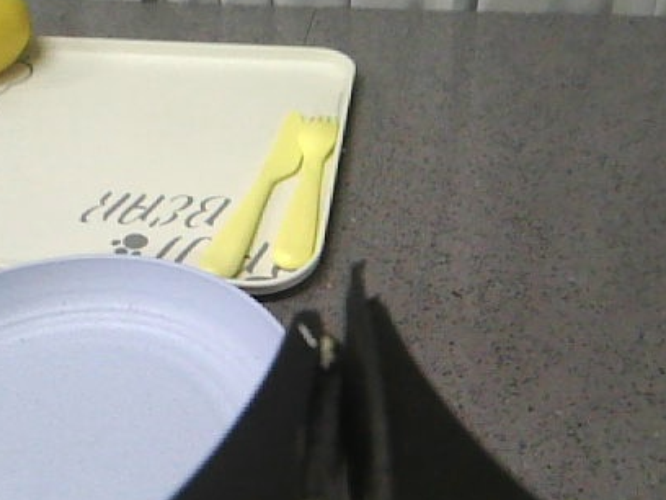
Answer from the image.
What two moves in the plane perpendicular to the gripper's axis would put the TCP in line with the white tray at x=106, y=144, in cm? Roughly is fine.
left: 15cm / down: 11cm
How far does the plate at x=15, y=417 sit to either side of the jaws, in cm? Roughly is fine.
left: 14cm
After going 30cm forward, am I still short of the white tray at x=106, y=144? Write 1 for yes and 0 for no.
1
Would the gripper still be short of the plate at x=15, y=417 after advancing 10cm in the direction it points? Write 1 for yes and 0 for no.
1
